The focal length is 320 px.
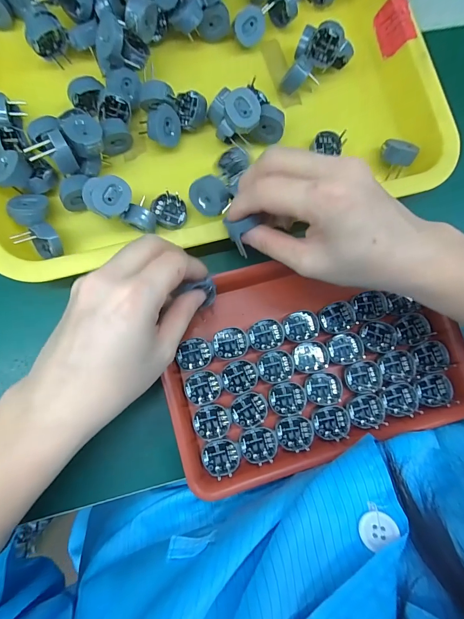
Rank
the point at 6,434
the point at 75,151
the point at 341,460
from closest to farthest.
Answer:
the point at 6,434
the point at 341,460
the point at 75,151

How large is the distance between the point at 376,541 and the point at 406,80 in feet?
1.161

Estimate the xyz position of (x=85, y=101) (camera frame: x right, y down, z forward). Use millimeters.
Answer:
(-121, -171, 262)

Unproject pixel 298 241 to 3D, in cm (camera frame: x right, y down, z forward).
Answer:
(4.2, -4.2, 20.3)

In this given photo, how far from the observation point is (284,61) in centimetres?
30.2

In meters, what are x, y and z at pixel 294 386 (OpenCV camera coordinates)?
(0.049, 0.060, 0.253)

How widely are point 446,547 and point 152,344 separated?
190 mm

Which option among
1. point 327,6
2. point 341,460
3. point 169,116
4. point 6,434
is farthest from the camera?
point 327,6

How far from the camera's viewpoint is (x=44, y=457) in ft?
0.539

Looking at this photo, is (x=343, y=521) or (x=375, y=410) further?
(x=375, y=410)

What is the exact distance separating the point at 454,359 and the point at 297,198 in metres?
0.196

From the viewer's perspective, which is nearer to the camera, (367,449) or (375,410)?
(367,449)

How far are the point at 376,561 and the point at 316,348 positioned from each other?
0.137 m

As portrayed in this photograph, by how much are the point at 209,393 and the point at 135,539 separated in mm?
125

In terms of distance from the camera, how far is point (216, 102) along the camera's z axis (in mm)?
258

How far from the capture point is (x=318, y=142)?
284 mm

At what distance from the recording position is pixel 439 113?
0.274m

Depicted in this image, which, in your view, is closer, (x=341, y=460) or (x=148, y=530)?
(x=341, y=460)

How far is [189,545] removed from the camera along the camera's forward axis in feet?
0.617

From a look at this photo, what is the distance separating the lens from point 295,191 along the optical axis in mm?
175

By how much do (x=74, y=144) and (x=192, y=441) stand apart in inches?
9.21

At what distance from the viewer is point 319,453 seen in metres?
0.242

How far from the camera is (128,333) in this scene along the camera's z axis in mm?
162
